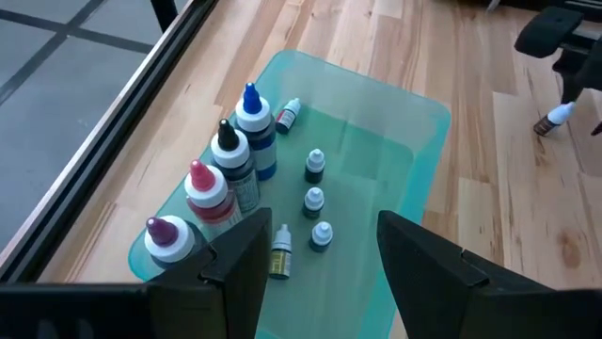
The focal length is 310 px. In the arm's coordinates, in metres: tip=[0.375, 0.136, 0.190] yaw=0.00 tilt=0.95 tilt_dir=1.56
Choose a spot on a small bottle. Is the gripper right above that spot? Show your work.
Small bottle: at (280, 245)
Where the gripper would land: (312, 315)
Offset right in the image ~ -0.028 m
Offset up in the image ~ 0.054 m
Image right, in the arm's axes = (cos(yaw), sin(yaw)) = (cos(0.00), sin(0.00)) = (1.000, 0.000)
Image up, in the arm's axes = (-sin(yaw), cos(yaw)) = (0.000, 1.000)
Move = offset right * image right + offset up * image up = -0.028 * (1.000, 0.000) + 0.054 * (0.000, 1.000) = (-0.028, 0.054) m
Target = tip + move = (0.375, 0.136) + (-0.028, 0.054) = (0.347, 0.190) m
Distance to move = sqrt((-0.028)**2 + 0.054**2) = 0.061 m
Lined up (within 0.02 m)? 0.061 >= 0.02, so no
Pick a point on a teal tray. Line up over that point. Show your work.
Teal tray: at (374, 126)
Where the gripper would land: (312, 315)
Offset right in the image ~ 0.075 m
Offset up in the image ~ 0.195 m
Image right, in the arm's axes = (cos(yaw), sin(yaw)) = (cos(0.00), sin(0.00)) = (1.000, 0.000)
Image up, in the arm's axes = (-sin(yaw), cos(yaw)) = (0.000, 1.000)
Move = offset right * image right + offset up * image up = 0.075 * (1.000, 0.000) + 0.195 * (0.000, 1.000) = (0.075, 0.195) m
Target = tip + move = (0.375, 0.136) + (0.075, 0.195) = (0.450, 0.331) m
Distance to move = sqrt(0.075**2 + 0.195**2) = 0.209 m
Lined up already (within 0.02 m)? 0.209 >= 0.02, so no
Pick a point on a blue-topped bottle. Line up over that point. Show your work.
Blue-topped bottle: at (256, 123)
Where the gripper would land: (312, 315)
Offset right in the image ~ -0.046 m
Offset up in the image ~ 0.125 m
Image right, in the arm's axes = (cos(yaw), sin(yaw)) = (cos(0.00), sin(0.00)) = (1.000, 0.000)
Image up, in the arm's axes = (-sin(yaw), cos(yaw)) = (0.000, 1.000)
Move = offset right * image right + offset up * image up = -0.046 * (1.000, 0.000) + 0.125 * (0.000, 1.000) = (-0.046, 0.125) m
Target = tip + move = (0.375, 0.136) + (-0.046, 0.125) = (0.329, 0.261) m
Distance to move = sqrt((-0.046)**2 + 0.125**2) = 0.133 m
Lined up already (within 0.02 m)? 0.133 >= 0.02, so no
